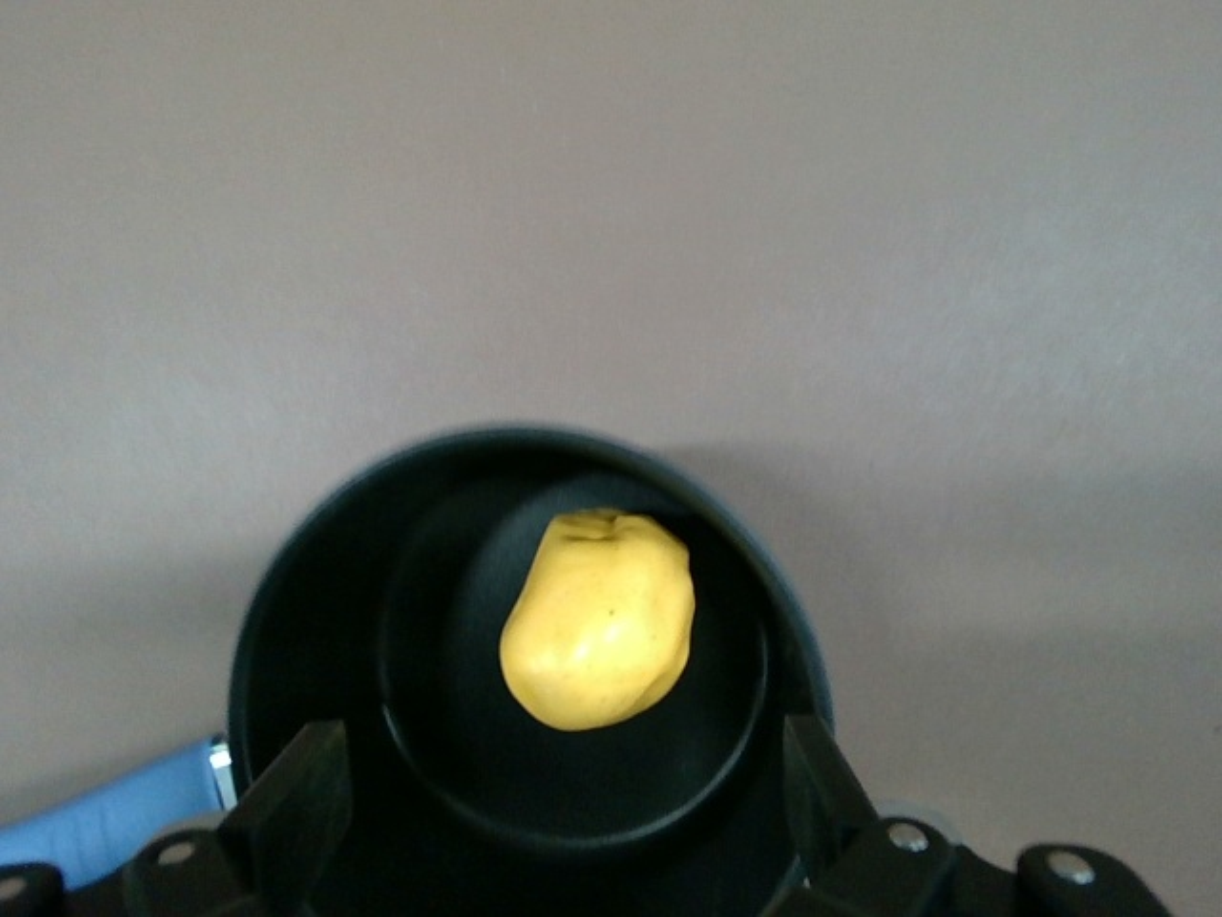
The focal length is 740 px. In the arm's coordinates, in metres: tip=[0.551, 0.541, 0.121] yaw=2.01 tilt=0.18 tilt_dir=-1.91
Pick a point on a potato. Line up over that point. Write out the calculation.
Potato: at (596, 621)
Going straight down, the gripper lands at: (597, 674)
Error right in the picture ≈ 0.000 m
Error up in the picture ≈ 0.014 m
Picture right, in the arm's axes = (cos(yaw), sin(yaw)) = (cos(2.01), sin(2.01)) = (-0.425, 0.905)
Picture up, in the arm's axes = (-sin(yaw), cos(yaw)) = (-0.905, -0.425)
Move = error right × picture right + error up × picture up = 0.000 × (-0.425, 0.905) + 0.014 × (-0.905, -0.425) = (-0.013, -0.006) m
Target = tip + move = (0.551, 0.541) + (-0.013, -0.006) = (0.538, 0.535) m
Distance to move = √((-0.013)² + (-0.006)²) = 0.014 m
Lined up before moving (within 0.02 m)? 0.014 < 0.02, so yes
